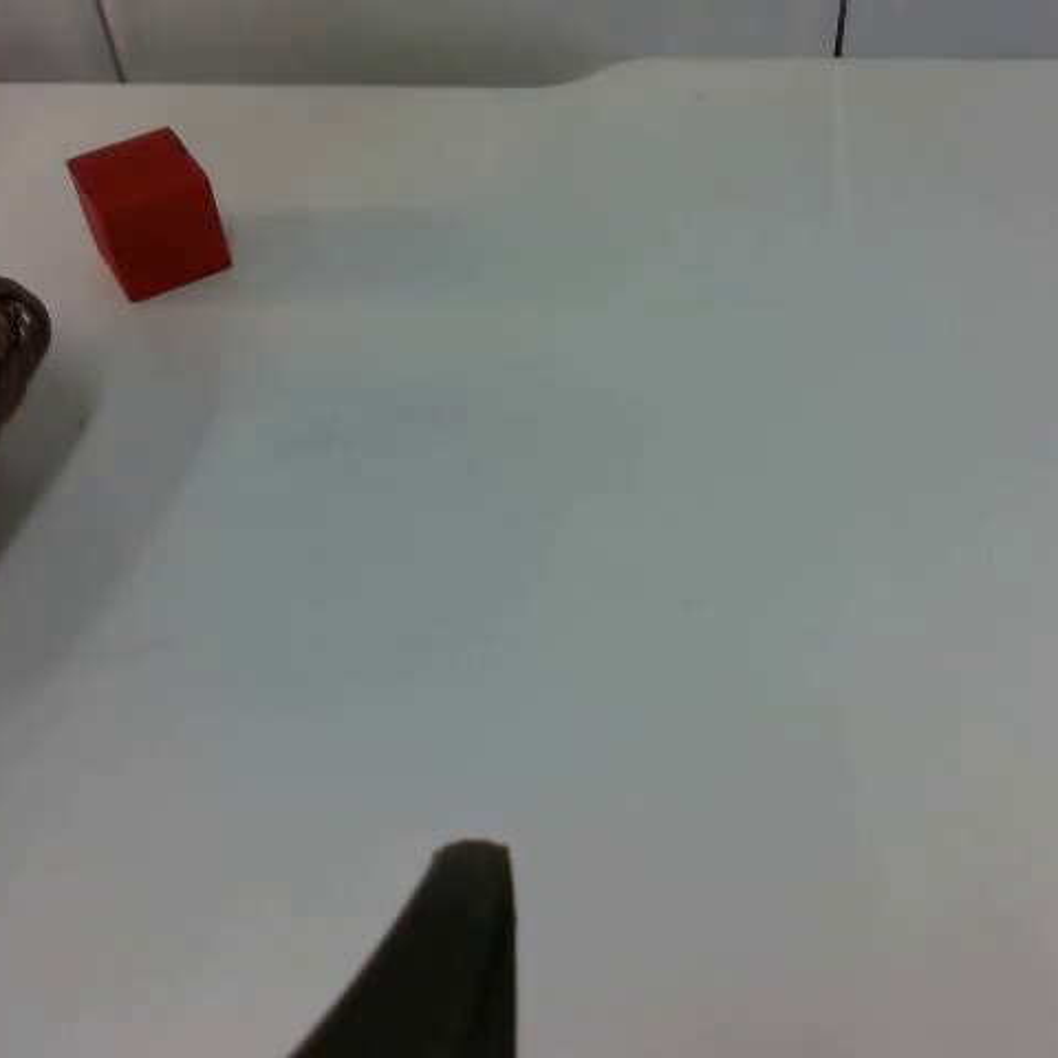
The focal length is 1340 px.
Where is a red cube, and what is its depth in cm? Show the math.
Position in the image: (144, 192)
Edge pixels: (94, 233), (210, 191)
Span in the image = √((210 - 94)² + (233 - 191)²) = 123 px
Physical span ≈ 5.2 cm
Distance = focal length · physical span / span in the image = 1340 · 5.2 / 123 = 56.7 cm
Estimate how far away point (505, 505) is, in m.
0.52
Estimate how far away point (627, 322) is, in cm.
59.1
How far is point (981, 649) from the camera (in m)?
0.47
